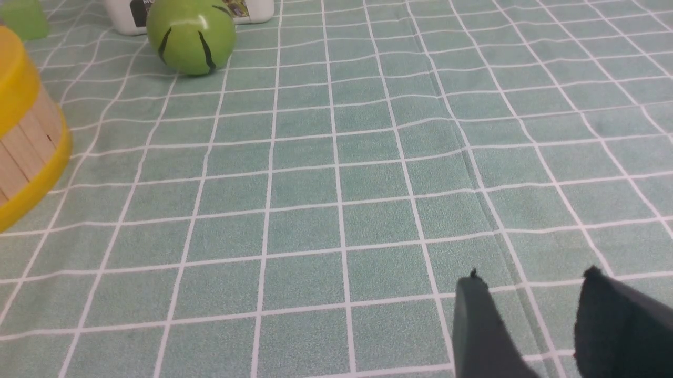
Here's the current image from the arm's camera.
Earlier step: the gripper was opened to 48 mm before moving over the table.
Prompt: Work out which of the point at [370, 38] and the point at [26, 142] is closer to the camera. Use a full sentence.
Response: Of the point at [370, 38] and the point at [26, 142], nearest the camera position is the point at [26, 142].

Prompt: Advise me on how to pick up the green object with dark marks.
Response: Grip it gently around its widest part from both sides so it doesn't roll away.

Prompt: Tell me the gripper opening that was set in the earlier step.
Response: 48 mm

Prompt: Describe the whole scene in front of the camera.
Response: A muted green cloth with a grid of white lines covers the surface. A rounded green object with dark marks sits near the top left, close to a white item that is partly cut off, and a yellow and wood-toned object is at the left edge. Dark gripper fingers show at the bottom right.

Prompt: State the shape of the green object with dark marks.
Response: It is roughly round, like a ball.

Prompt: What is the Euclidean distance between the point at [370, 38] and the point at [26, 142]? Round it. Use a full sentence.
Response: distance from the point at [370, 38] to the point at [26, 142] is roughly 13 in

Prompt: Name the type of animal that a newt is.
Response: A newt is an amphibian.

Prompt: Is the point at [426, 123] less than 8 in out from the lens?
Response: no

